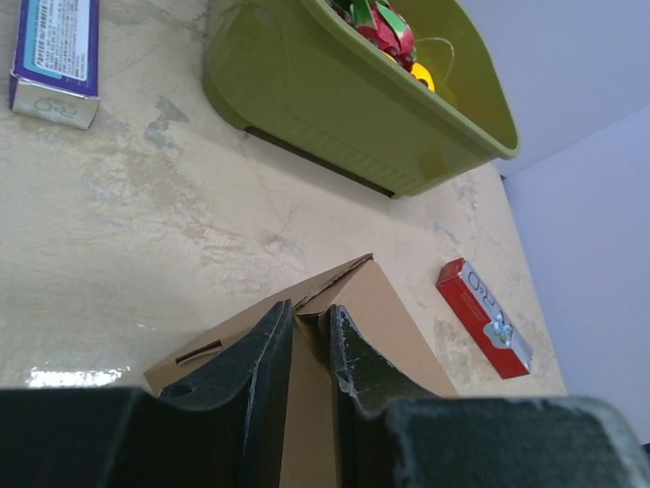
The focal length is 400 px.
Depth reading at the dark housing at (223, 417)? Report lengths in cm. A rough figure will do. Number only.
5
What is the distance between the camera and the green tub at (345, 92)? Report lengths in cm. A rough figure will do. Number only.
36
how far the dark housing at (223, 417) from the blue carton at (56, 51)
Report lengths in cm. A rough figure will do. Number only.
33
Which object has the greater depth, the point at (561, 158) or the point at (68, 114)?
point at (561, 158)
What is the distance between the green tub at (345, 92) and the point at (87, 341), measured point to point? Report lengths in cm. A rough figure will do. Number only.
28
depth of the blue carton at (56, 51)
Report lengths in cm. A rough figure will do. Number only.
27
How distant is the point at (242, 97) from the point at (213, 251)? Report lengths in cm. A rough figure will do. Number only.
15
